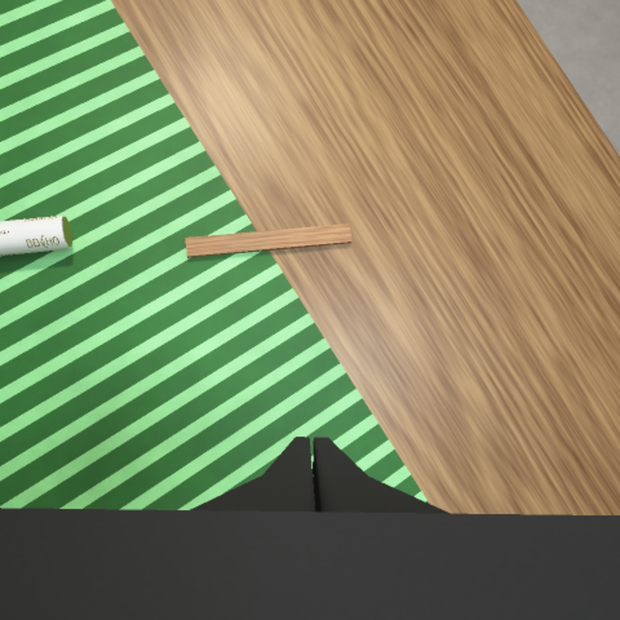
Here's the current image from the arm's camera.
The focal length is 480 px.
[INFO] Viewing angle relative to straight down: 13 degrees
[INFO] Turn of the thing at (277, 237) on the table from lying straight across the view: 8 degrees
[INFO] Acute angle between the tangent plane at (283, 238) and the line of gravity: 90 degrees
